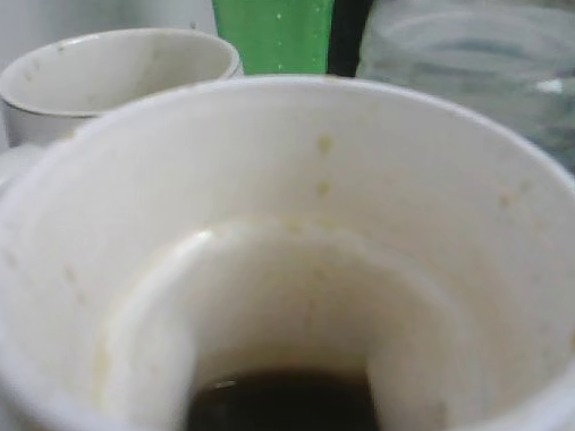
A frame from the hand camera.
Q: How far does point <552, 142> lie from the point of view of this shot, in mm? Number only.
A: 130
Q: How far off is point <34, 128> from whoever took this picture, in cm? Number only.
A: 16.5
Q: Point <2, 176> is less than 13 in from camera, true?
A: Yes.
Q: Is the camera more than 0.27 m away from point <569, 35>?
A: No.
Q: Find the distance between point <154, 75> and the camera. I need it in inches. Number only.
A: 8.9
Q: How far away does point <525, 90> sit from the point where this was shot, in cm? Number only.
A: 12.4
